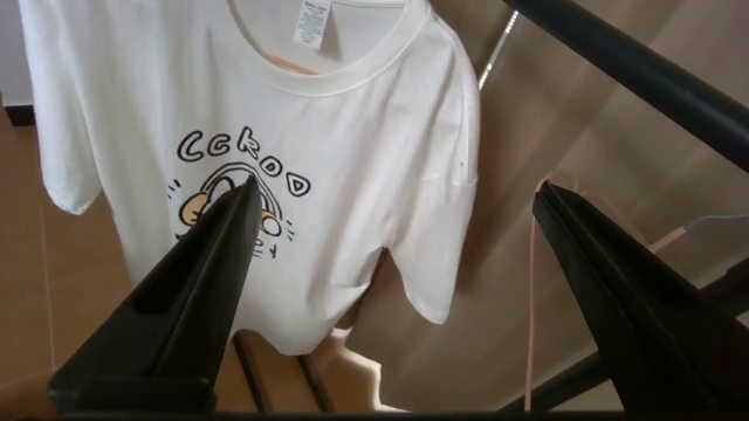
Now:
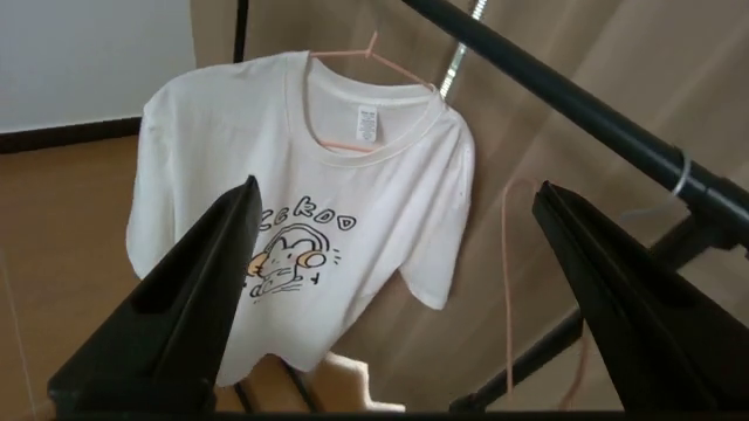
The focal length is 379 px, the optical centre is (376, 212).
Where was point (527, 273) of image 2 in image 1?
[560, 285]
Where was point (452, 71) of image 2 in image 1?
[493, 55]
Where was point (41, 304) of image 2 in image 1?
[72, 269]
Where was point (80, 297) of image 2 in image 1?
[108, 266]
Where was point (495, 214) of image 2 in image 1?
[529, 217]
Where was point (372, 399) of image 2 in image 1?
[382, 402]
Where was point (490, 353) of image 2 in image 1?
[511, 369]
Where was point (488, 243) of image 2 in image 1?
[518, 249]
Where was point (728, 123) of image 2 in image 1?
out of view
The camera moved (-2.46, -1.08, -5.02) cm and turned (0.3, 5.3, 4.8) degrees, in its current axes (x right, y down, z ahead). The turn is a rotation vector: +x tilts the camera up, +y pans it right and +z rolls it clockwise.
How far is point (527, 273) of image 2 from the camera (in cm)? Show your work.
Same point in image 1: (560, 285)
Lens distortion: small
With the camera's turn undone = (560, 285) rotated by (-0.3, -5.3, -4.8) degrees = (524, 270)
Disparity in x = 524 - 527 = -3 px, too small to triangulate
Depth ≈ 68.3 cm
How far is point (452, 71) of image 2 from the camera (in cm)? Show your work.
Same point in image 1: (493, 55)
Lens distortion: small
With the camera's turn undone = (493, 55) rotated by (-0.3, -5.3, -4.8) degrees = (442, 53)
Disparity in y = 53 - 71 = -18 px
Pixels from centre = 53 - 212 = -159 px
Depth = (focal length × move down - pixels from centre × move ahead) / disparity = (379 × (-1.08) - (-159) × (-5.02)) / (-18) = (-409.32 - 798.18) / (-18) = -1207.5 / (-18) = 67.1 cm
